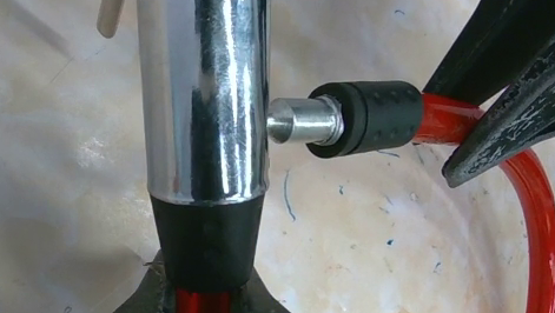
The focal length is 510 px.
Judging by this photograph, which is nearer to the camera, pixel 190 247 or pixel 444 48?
pixel 190 247

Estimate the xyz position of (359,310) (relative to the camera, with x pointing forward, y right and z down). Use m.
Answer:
(0.209, 0.033, 0.063)

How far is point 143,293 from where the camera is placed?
104 mm

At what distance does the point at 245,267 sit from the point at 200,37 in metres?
0.049

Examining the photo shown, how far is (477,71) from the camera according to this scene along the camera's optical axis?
150 mm

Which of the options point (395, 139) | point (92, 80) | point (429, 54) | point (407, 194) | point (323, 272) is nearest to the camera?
point (395, 139)

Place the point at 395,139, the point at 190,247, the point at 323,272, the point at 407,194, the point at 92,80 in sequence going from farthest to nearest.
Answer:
the point at 407,194, the point at 323,272, the point at 92,80, the point at 395,139, the point at 190,247

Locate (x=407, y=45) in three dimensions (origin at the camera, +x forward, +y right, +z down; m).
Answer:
(0.246, 0.057, -0.050)

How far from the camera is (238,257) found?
0.104m

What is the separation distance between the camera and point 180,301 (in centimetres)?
10.6

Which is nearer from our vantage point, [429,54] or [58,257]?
[58,257]

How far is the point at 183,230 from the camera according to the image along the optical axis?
99 mm

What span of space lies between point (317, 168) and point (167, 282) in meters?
0.104

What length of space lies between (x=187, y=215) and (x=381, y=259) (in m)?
0.140

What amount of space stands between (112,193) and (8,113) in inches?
1.46

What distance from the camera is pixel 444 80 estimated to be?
15.5 cm

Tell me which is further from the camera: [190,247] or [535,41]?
[535,41]

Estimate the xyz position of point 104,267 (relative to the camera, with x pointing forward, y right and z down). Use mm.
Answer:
(144, -52, 33)

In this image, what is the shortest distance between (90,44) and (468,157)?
115 mm

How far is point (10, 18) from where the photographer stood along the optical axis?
13.7 centimetres

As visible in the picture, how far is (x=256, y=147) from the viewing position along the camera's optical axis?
3.88 inches

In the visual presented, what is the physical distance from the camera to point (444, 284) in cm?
24.4

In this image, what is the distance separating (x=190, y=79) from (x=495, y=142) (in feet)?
0.320
